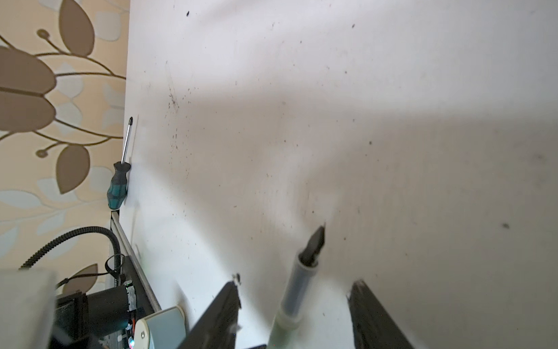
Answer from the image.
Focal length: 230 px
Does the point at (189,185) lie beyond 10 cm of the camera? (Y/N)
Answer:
Y
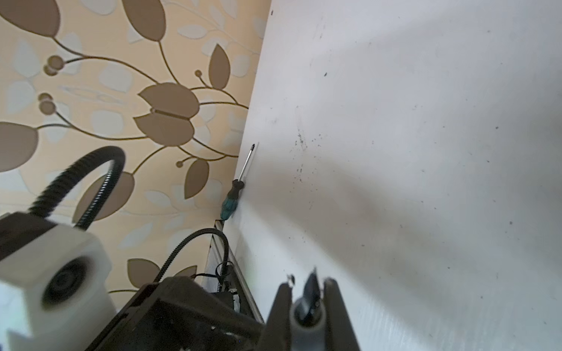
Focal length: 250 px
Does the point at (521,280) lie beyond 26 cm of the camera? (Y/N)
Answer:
N
